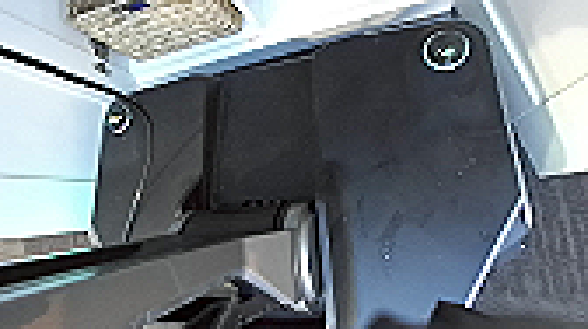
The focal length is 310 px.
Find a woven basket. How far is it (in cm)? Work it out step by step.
Location: (155, 22)
Edge pixels: (82, 31), (239, 31)
Apparent size = 239 - 82 = 157 px
Physical size ≈ 32.5 cm
Distance = focal length * physical size / apparent size = 310 * 32.5 / 157 = 64.2 cm
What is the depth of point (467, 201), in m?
0.35
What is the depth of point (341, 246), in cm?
38.1
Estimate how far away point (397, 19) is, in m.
0.66
